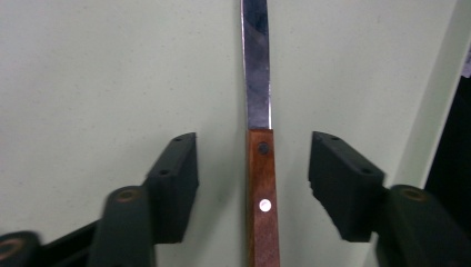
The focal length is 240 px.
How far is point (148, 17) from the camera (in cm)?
12.7
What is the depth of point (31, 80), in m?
0.112
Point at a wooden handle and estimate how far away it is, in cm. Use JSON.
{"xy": [262, 214], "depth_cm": 9.8}
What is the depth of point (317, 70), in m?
0.148
